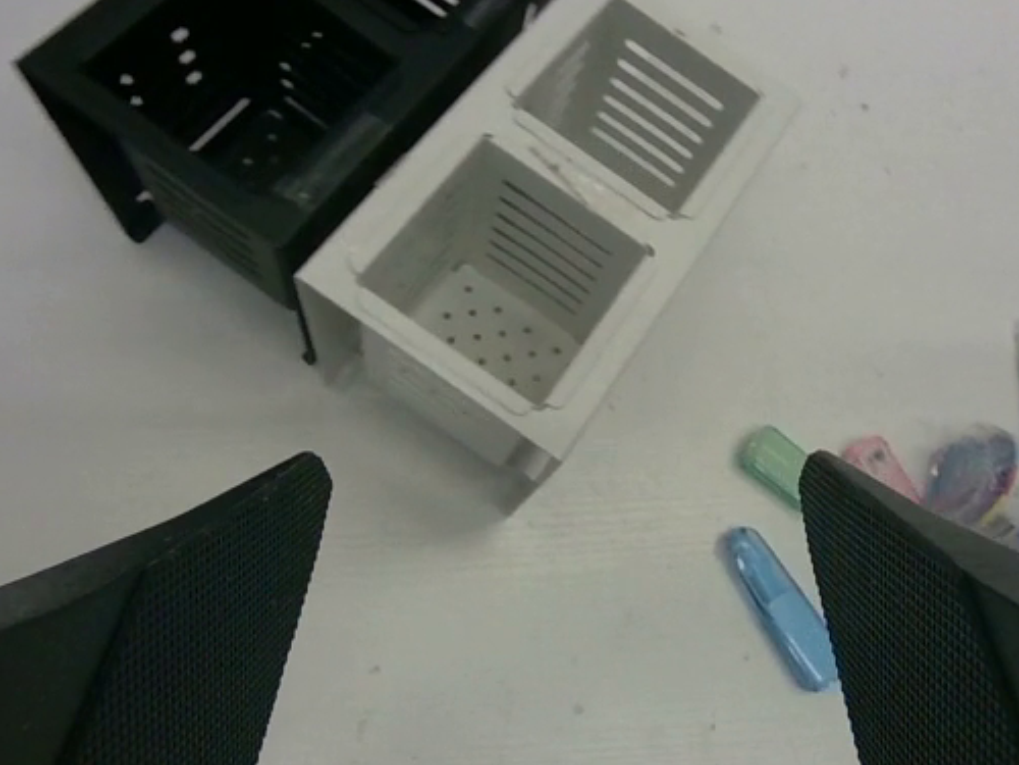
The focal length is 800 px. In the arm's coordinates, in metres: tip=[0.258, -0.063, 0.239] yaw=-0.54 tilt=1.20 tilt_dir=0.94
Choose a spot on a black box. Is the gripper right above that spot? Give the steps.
Black box: pixel (280, 39)
Spot straight below the gripper: (456, 595)
Offset right in the picture ≈ -0.092 m
Offset up in the picture ≈ 0.212 m
Picture right, in the arm's axes = (cos(yaw), sin(yaw)) = (cos(-0.54), sin(-0.54)) = (0.858, -0.514)
Picture up, in the arm's axes = (-sin(yaw), cos(yaw)) = (0.514, 0.858)
Move = offset right · picture right + offset up · picture up = -0.092 · (0.858, -0.514) + 0.212 · (0.514, 0.858) = (0.030, 0.229) m
New position = tip + move = (0.258, -0.063) + (0.030, 0.229) = (0.288, 0.166) m
Length of the move = √(0.030² + 0.229²) = 0.231 m
Lined up (within 0.02 m)? 0.231 ≥ 0.02, so no
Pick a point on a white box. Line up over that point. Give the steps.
White box: pixel (545, 223)
Spot straight below the gripper: (456, 595)
Offset right in the picture ≈ 0.019 m
Offset up in the picture ≈ 0.134 m
Picture right, in the arm's axes = (cos(yaw), sin(yaw)) = (cos(-0.54), sin(-0.54)) = (0.858, -0.514)
Picture up, in the arm's axes = (-sin(yaw), cos(yaw)) = (0.514, 0.858)
Move = offset right · picture right + offset up · picture up = 0.019 · (0.858, -0.514) + 0.134 · (0.514, 0.858) = (0.085, 0.105) m
New position = tip + move = (0.258, -0.063) + (0.085, 0.105) = (0.343, 0.042) m
Length of the move = √(0.085² + 0.105²) = 0.135 m
Lined up before the move (within 0.02 m)? 0.135 ≥ 0.02, so no
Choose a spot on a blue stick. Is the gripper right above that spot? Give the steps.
Blue stick: pixel (779, 604)
Spot straight below the gripper: (456, 595)
Offset right in the picture ≈ 0.154 m
Offset up in the picture ≈ -0.003 m
Picture right, in the arm's axes = (cos(yaw), sin(yaw)) = (cos(-0.54), sin(-0.54)) = (0.858, -0.514)
Picture up, in the arm's axes = (-sin(yaw), cos(yaw)) = (0.514, 0.858)
Move = offset right · picture right + offset up · picture up = 0.154 · (0.858, -0.514) + (-0.003) · (0.514, 0.858) = (0.131, -0.082) m
New position = tip + move = (0.258, -0.063) + (0.131, -0.082) = (0.389, -0.145) m
Length of the move = √(0.131² + (-0.082)²) = 0.155 m
Lined up (within 0.02 m)? 0.155 ≥ 0.02, so no
